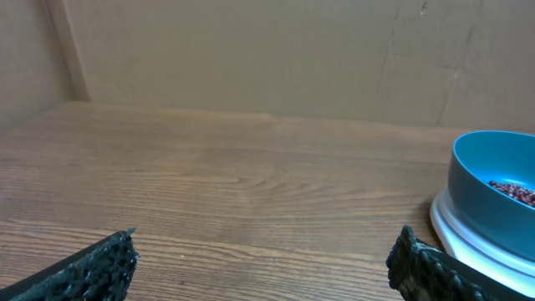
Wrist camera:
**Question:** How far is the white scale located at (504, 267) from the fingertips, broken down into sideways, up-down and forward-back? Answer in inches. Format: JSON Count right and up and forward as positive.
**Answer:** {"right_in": 9, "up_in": -5, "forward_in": 4}

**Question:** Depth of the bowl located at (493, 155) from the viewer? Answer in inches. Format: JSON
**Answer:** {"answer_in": 13}

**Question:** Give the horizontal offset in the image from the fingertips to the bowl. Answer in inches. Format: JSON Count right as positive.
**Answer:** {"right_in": 11}

